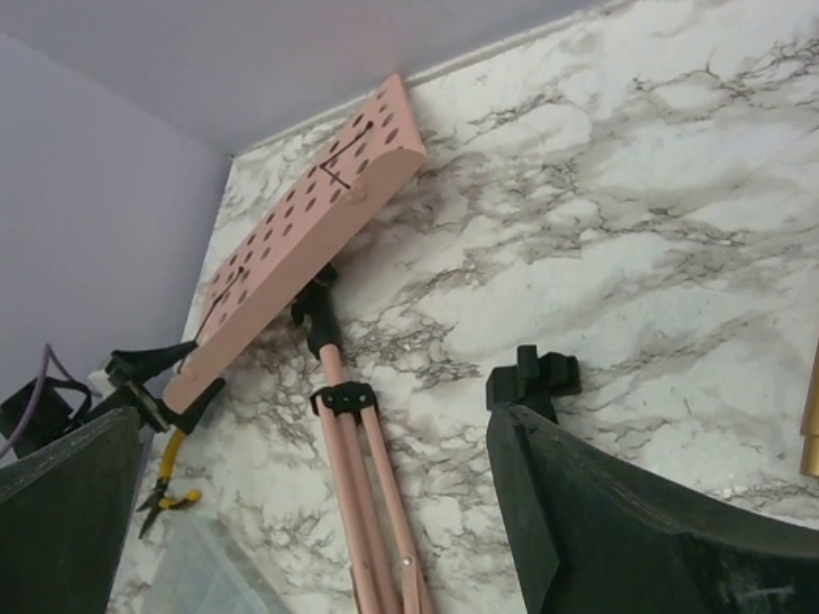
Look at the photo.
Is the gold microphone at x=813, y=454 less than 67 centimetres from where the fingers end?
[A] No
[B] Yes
[B] Yes
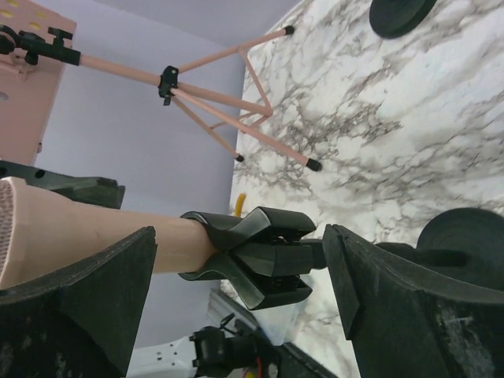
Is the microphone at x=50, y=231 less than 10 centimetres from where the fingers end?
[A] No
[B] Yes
[B] Yes
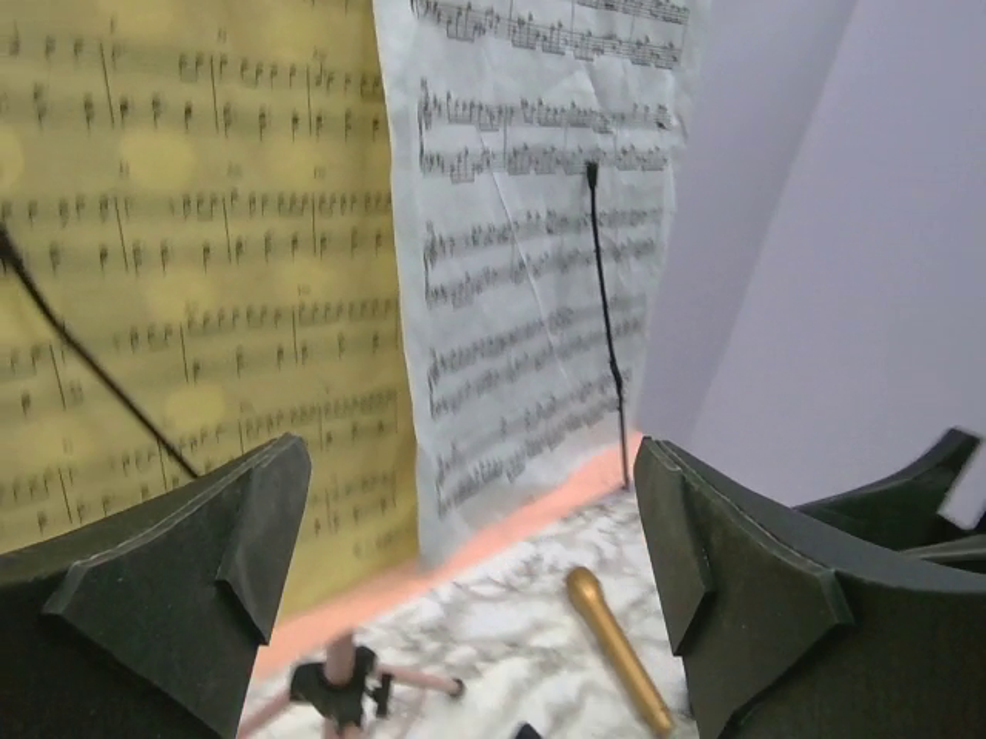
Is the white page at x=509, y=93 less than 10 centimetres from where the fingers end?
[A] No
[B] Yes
[A] No
